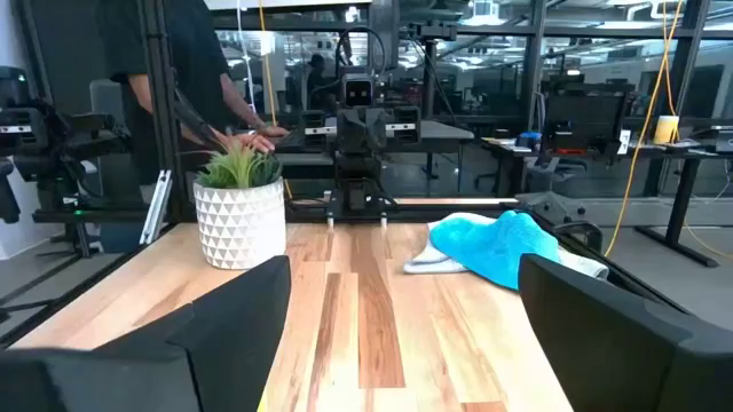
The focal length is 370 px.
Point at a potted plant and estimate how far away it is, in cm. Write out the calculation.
Location: (237, 188)
Edges: (196, 207), (283, 201)
Span in pixels = sqrt((283 - 196)^2 + (207 - 201)^2) = 87 px
True span: about 11.9 cm
Distance from the camera = focal length * true span / span in pixels = 370 * 11.9 / 87 = 50.6 cm
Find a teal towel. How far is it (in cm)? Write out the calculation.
Location: (487, 246)
Edges: (478, 274), (514, 211)
Span in pixels = sqrt((514 - 478)^2 + (274 - 211)^2) = 73 px
True span: about 10.2 cm
Distance from the camera = focal length * true span / span in pixels = 370 * 10.2 / 73 = 51.7 cm
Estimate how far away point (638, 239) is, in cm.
293.4
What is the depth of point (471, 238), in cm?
55.8
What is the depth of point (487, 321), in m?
0.432
